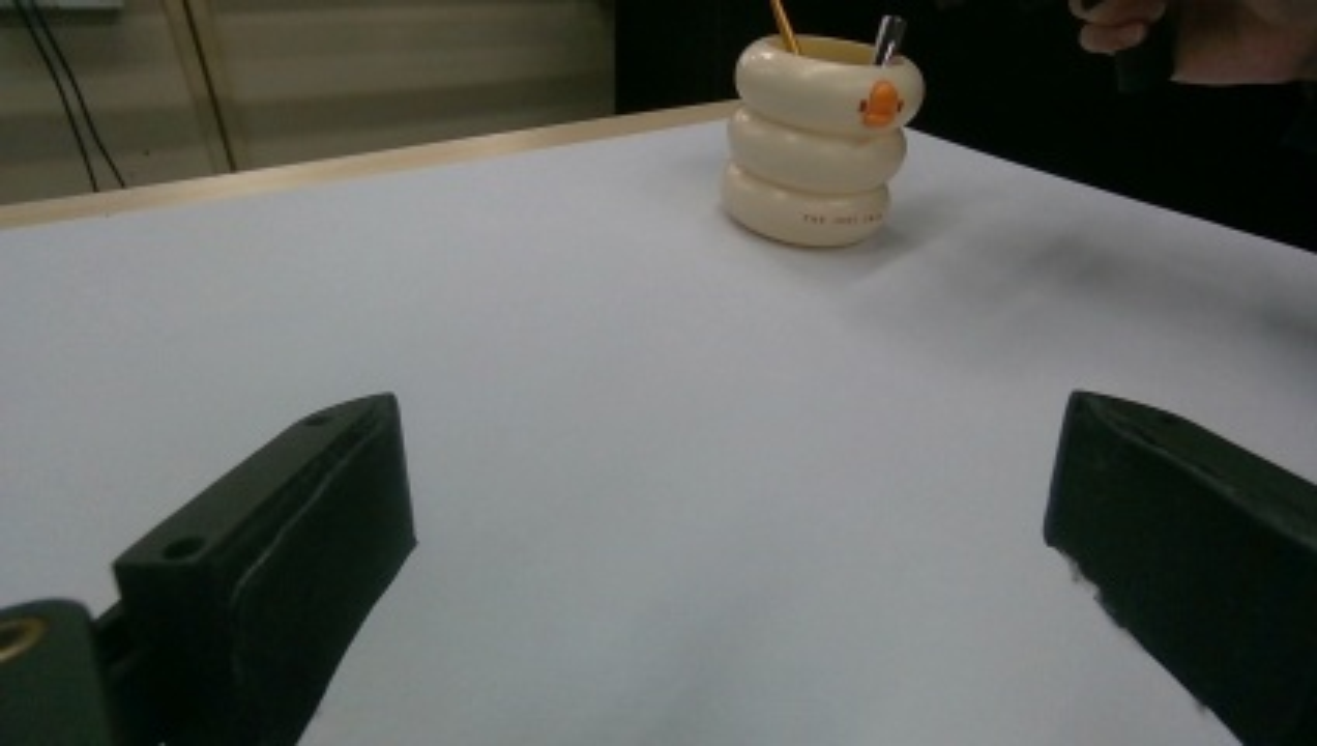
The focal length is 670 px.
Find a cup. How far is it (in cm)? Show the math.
Pixel: (815, 138)
Opposite edges: (727, 127), (902, 155)
Apparent size = √((902 − 727)² + (155 − 127)²) = 177 px
Real size ≈ 9.6 cm
Depth = focal length × real size / apparent size = 670 × 9.6 / 177 = 36.3 cm
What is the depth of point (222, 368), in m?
0.248
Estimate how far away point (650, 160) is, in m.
0.484
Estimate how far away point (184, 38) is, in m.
1.176
